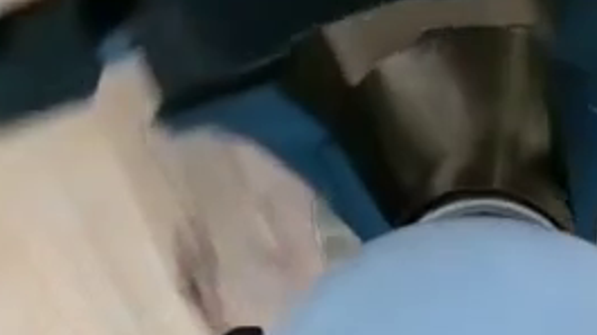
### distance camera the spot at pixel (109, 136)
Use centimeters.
23.6 centimeters

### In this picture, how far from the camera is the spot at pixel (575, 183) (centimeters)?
16.7 centimeters

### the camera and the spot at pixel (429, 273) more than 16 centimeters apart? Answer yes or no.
No

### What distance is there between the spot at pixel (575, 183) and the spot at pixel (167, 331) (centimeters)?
14.2 centimeters

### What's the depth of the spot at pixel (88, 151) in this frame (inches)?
9.4 inches

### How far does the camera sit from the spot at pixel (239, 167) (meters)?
0.227 meters

